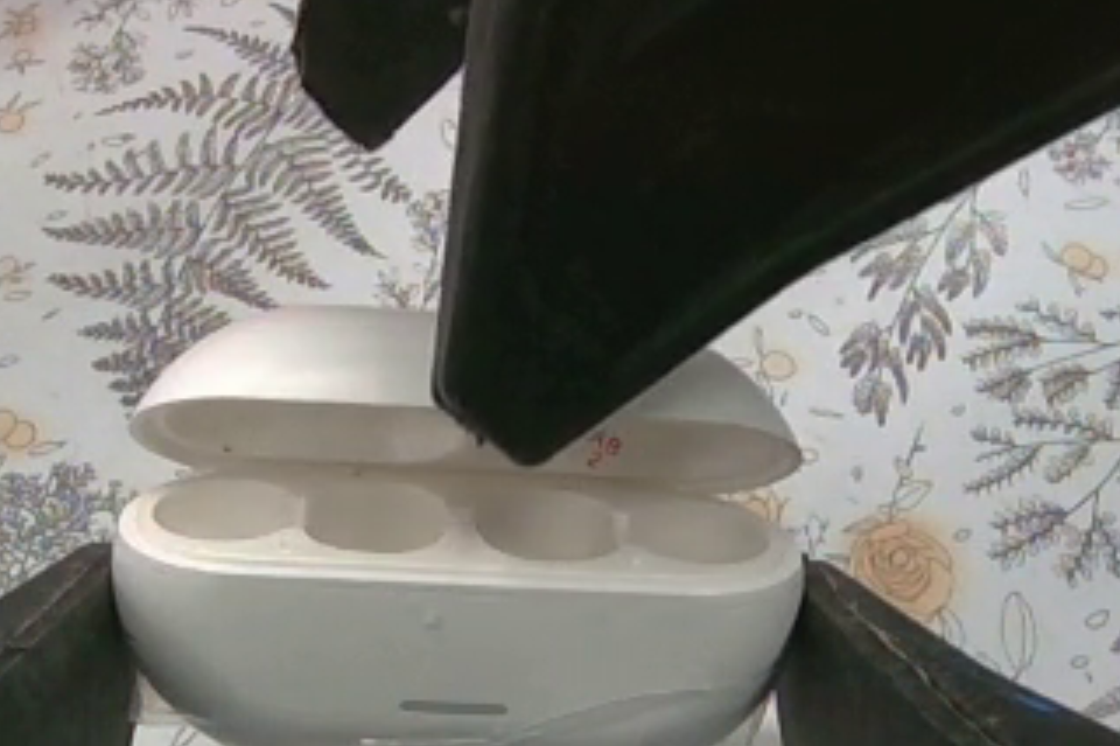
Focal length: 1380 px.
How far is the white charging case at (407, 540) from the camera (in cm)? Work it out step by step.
Real size ≈ 6.4 cm
Opposite edges: (121, 524), (799, 562)
Size in pixels = √((799 − 121)² + (562 − 524)²) = 679 px
Depth = focal length × real size ÷ size in pixels = 1380 × 6.4 ÷ 679 = 13.0 cm
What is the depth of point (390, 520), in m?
0.129
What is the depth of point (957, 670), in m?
0.111
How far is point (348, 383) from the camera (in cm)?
13.1
